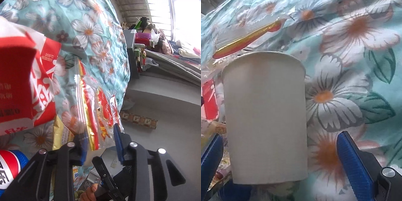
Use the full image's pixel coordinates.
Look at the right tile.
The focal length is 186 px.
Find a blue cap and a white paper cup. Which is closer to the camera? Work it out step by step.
Blue cap: pixel (235, 192), depth ≈ 15.2 cm
White paper cup: pixel (267, 120), depth ≈ 11.2 cm
Depths: 11.2 < 15.2
Closer: white paper cup
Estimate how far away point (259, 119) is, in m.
0.112
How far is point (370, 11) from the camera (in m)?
0.151
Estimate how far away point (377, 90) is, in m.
0.125
